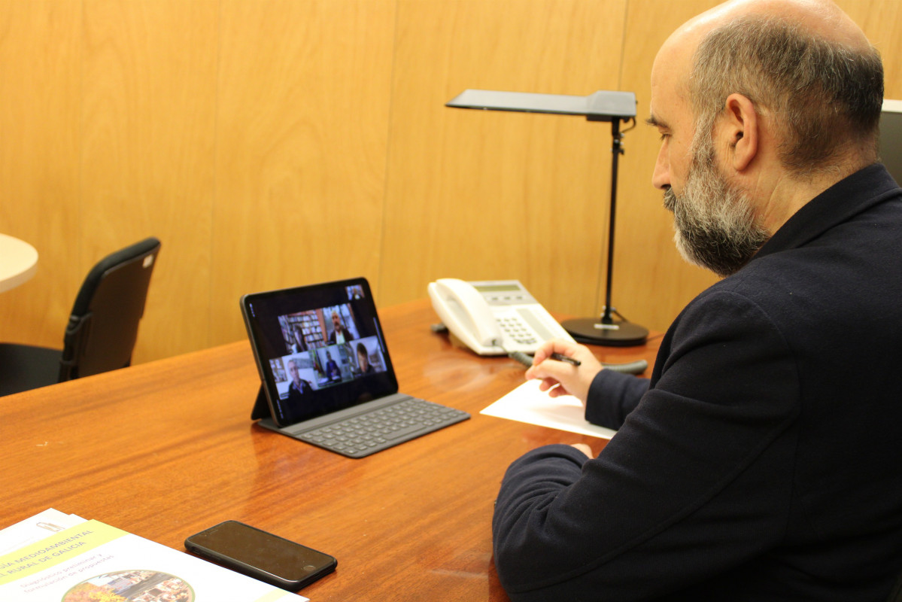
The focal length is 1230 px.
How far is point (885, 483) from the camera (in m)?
1.10
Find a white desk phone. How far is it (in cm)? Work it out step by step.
Location: (502, 320)
Endpoints: (427, 289), (644, 370)
Apparent size = √((644 - 427)² + (370 - 289)²) = 232 px
Real size ≈ 34.6 cm
Distance = focal length · real size / apparent size = 1230 · 34.6 / 232 = 183.4 cm
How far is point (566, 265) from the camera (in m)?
2.36
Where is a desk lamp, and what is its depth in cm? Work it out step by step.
Location: (592, 113)
Endpoints: (552, 95), (624, 345)
Apparent size = √((624 - 552)² + (345 - 95)²) = 260 px
Real size ≈ 40.7 cm
Distance = focal length · real size / apparent size = 1230 · 40.7 / 260 = 192.5 cm
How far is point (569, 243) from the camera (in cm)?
234.9
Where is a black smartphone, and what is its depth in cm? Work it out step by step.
Location: (261, 555)
Endpoints: (189, 537), (331, 571)
Apparent size = √((331 - 189)² + (571 - 537)²) = 146 px
Real size ≈ 14.1 cm
Distance = focal length · real size / apparent size = 1230 · 14.1 / 146 = 118.8 cm
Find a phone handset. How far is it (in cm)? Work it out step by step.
Location: (466, 314)
Endpoints: (436, 280), (499, 352)
Apparent size = √((499 - 436)² + (352 - 280)²) = 96 px
Real size ≈ 14.0 cm
Distance = focal length · real size / apparent size = 1230 · 14.0 / 96 = 179.4 cm
